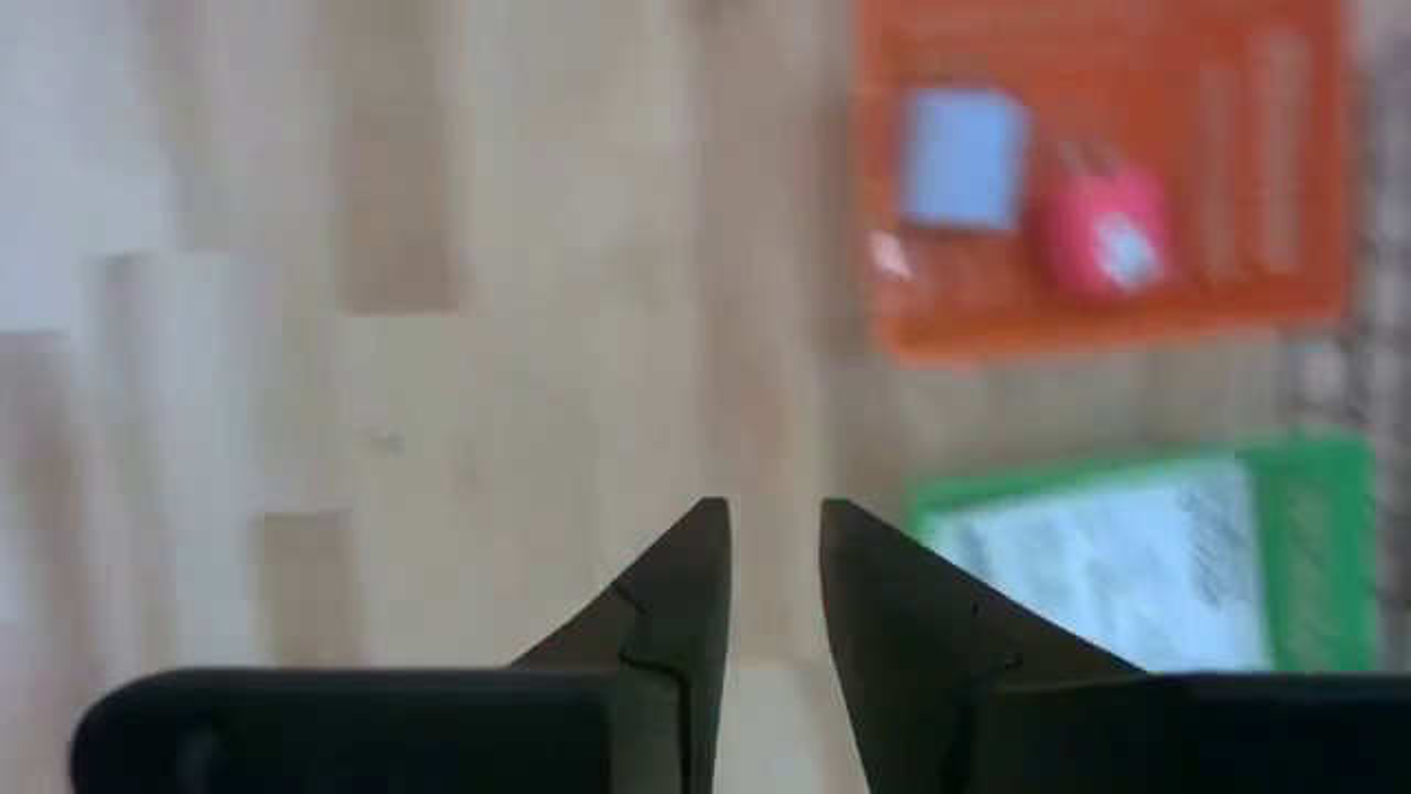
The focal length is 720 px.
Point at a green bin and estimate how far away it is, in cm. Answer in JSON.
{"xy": [1306, 550], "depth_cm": 24.7}
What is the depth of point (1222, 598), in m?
0.258
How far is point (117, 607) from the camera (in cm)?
27.4
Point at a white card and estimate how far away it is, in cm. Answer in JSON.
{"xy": [1103, 561], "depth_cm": 25.4}
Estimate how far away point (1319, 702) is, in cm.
3.6
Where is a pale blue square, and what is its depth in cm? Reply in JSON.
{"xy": [966, 162], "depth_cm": 24.4}
